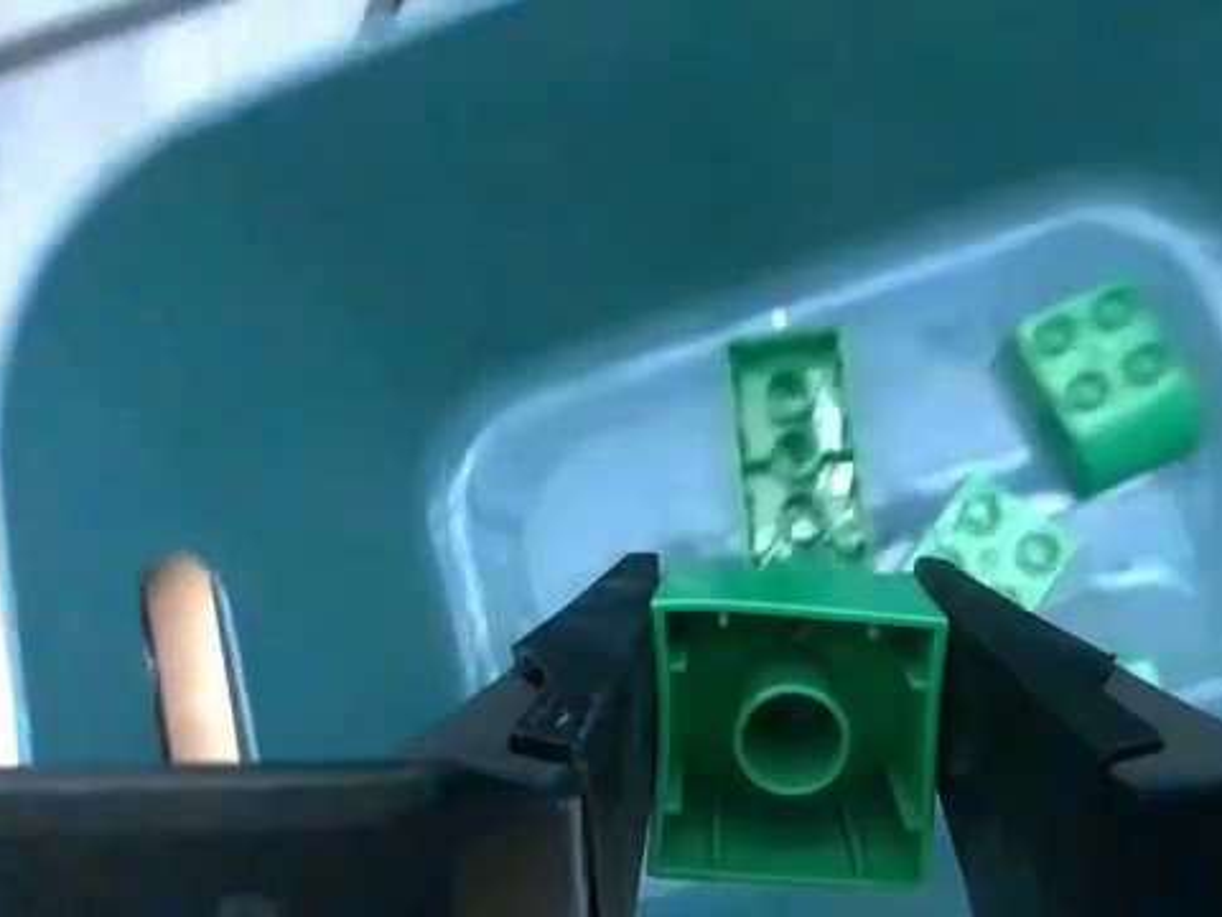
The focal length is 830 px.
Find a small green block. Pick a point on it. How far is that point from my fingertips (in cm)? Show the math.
Where the fingertips would meet: pixel (794, 611), depth ≈ 11.0 cm
Small green block: pixel (991, 536), depth ≈ 20.6 cm
Forward = object depth − fingertip depth = 20.6 − 11.0 = 9.6 cm
Right of the fingertips ≈ 5.8 cm
Down from the fingertips ≈ -0.2 cm
Straight-line distance = √(forward² + right² + down²) = √(9.6² + 5.8² + (-0.2)²) = 11.2 cm
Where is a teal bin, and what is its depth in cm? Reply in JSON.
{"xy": [390, 306], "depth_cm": 19.5}
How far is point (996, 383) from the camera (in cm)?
22.9
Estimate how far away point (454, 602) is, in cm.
23.4
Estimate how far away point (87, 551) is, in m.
0.14
